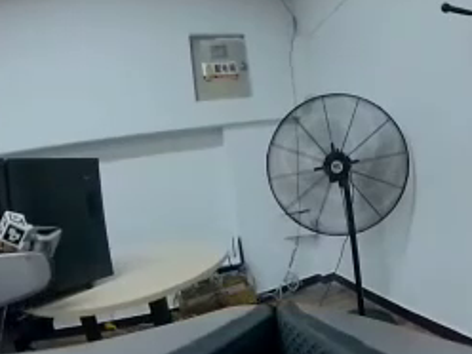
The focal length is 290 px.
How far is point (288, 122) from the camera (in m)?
1.85
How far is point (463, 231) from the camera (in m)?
1.36
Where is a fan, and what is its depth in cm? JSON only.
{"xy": [337, 153], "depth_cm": 175.3}
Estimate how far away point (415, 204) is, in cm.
167.7
